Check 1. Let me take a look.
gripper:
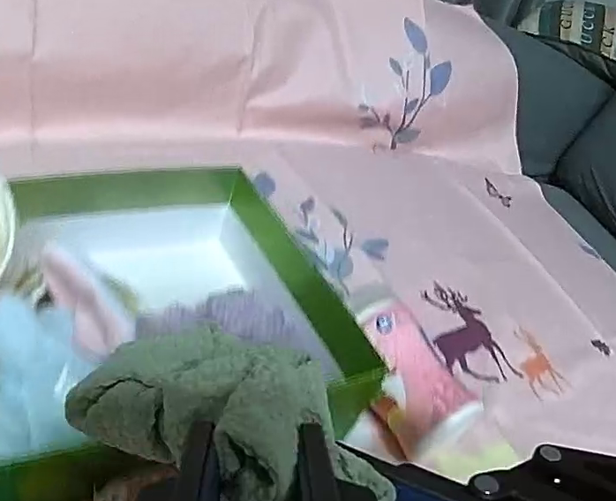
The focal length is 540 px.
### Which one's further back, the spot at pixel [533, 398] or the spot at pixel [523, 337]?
spot at pixel [523, 337]

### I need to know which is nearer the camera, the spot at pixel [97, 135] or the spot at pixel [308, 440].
spot at pixel [308, 440]

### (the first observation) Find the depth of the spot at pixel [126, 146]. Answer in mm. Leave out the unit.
517

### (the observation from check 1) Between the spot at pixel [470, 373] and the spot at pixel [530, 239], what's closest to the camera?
spot at pixel [470, 373]

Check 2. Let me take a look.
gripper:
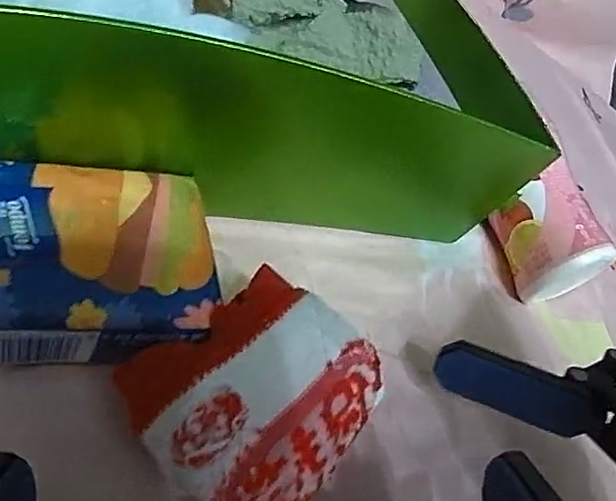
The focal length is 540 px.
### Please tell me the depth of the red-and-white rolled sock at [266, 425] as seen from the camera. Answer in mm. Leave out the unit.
110

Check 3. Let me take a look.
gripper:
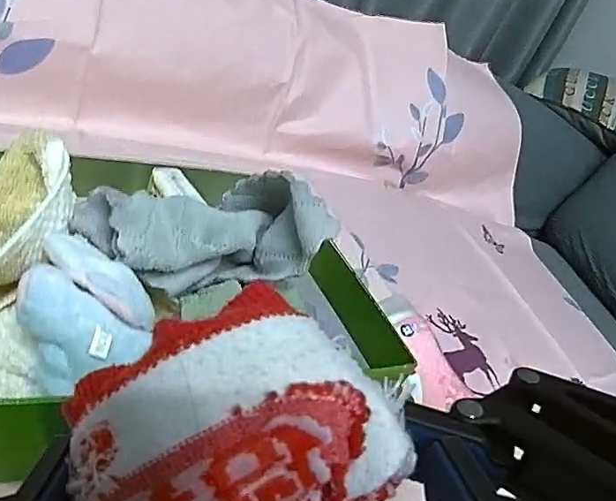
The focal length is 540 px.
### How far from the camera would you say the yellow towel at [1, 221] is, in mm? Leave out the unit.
256

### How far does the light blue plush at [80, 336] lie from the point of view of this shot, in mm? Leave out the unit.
213

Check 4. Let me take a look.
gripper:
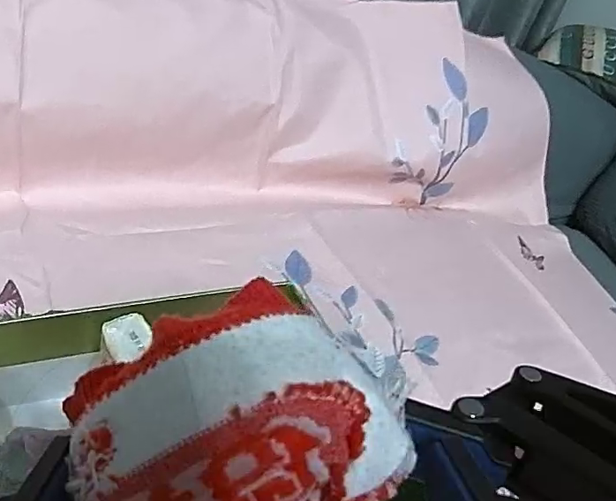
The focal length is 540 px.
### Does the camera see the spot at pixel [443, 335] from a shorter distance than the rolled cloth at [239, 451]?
no

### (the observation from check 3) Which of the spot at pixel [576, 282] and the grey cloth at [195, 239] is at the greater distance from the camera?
spot at pixel [576, 282]

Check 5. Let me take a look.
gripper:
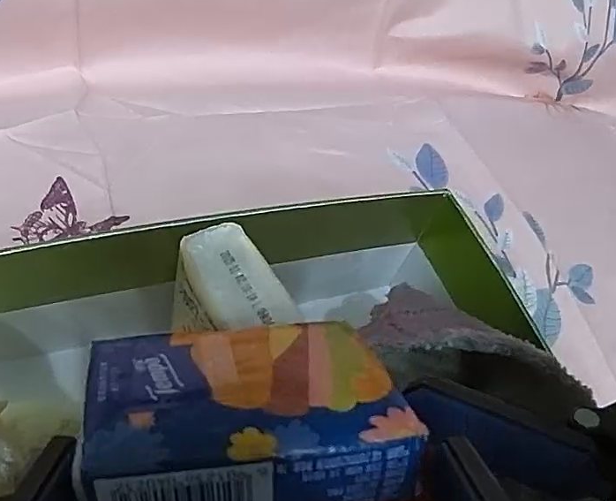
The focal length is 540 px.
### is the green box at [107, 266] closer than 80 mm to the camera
no

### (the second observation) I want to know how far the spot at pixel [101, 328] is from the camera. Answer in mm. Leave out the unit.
117

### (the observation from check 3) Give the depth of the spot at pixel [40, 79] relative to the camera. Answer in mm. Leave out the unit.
498

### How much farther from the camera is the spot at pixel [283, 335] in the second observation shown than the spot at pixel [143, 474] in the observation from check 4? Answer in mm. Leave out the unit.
41

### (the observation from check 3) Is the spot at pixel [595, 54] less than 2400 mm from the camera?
yes

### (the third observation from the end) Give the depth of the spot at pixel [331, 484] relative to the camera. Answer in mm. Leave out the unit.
91

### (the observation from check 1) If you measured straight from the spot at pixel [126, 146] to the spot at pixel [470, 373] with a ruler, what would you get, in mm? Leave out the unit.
384

